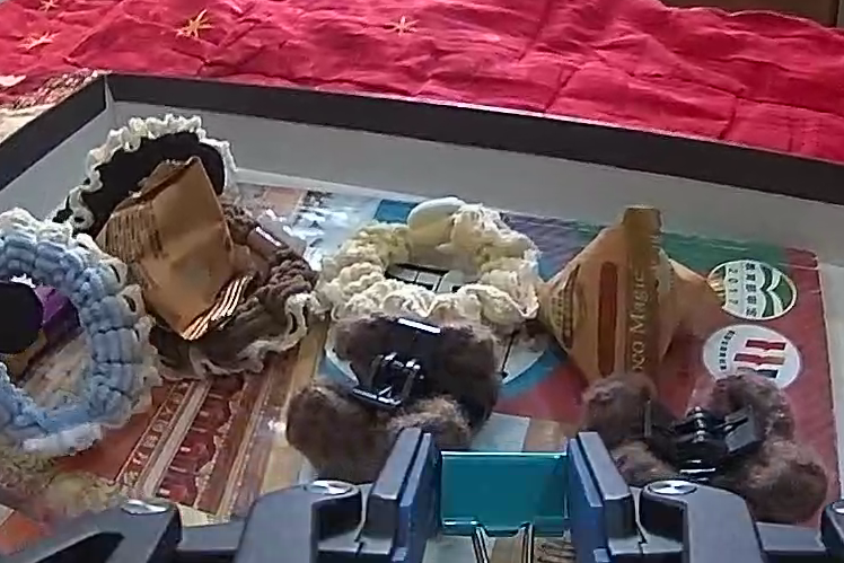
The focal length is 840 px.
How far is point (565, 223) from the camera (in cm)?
29.7
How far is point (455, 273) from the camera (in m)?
0.26
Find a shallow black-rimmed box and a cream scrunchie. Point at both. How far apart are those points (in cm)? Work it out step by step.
Shallow black-rimmed box: pixel (554, 169), depth: about 30.1 cm
Cream scrunchie: pixel (460, 231), depth: about 26.0 cm
Gap across the image: about 3.9 cm
Depth gap = 30.1 - 26.0 = 4.1 cm
Straight-line distance = sqrt(gap across the image^2 + depth gap^2) = sqrt(3.9^2 + 4.1^2) = 5.7 cm
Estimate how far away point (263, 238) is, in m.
0.27
